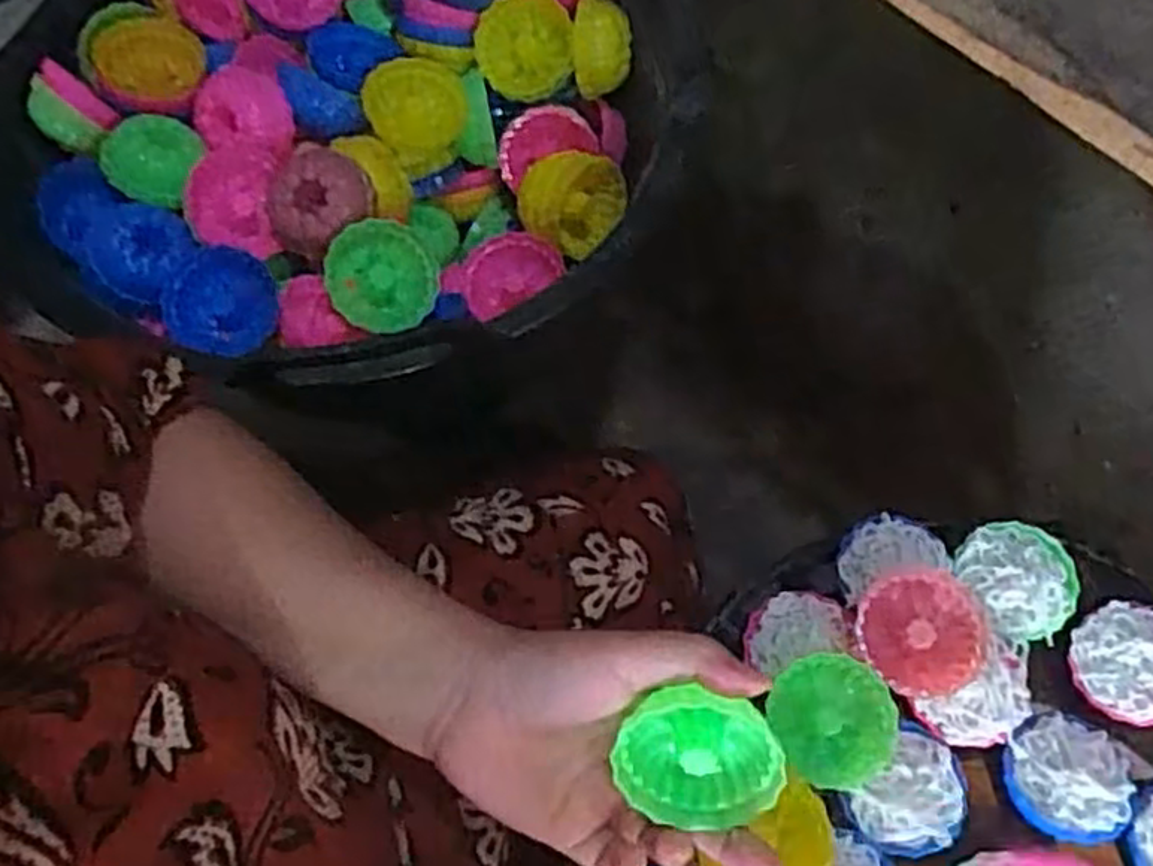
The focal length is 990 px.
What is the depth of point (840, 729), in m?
0.47
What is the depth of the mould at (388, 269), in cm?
55.8
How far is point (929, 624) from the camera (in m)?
0.49
